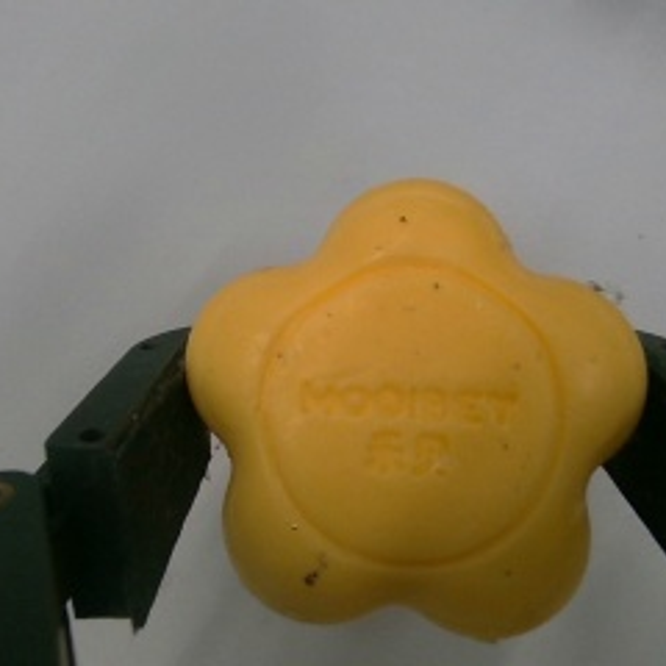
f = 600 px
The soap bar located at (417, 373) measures 2 inches across.
